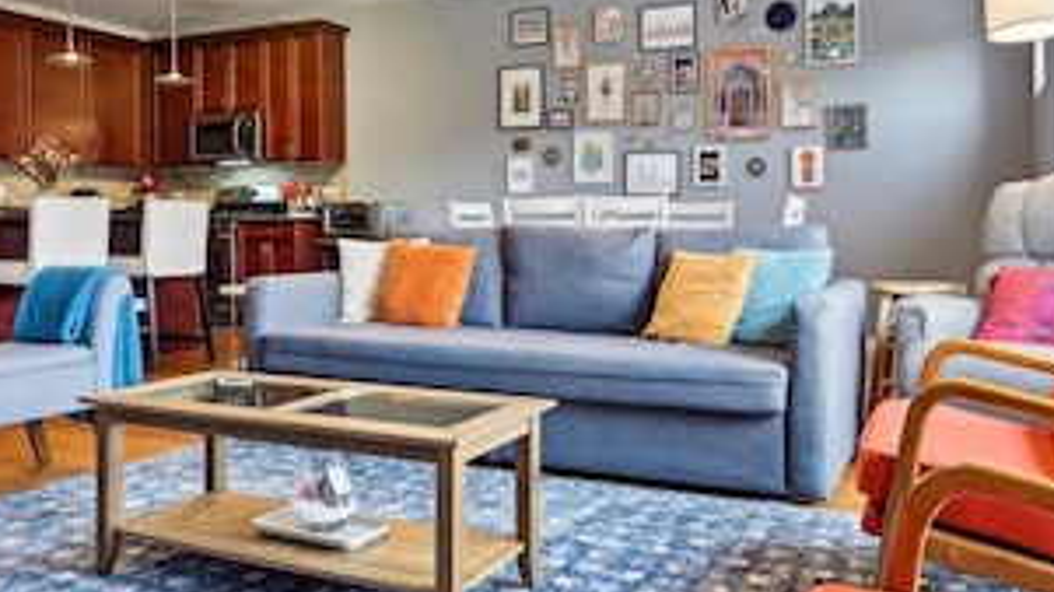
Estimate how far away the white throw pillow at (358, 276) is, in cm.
385.1
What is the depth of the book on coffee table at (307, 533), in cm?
204.5
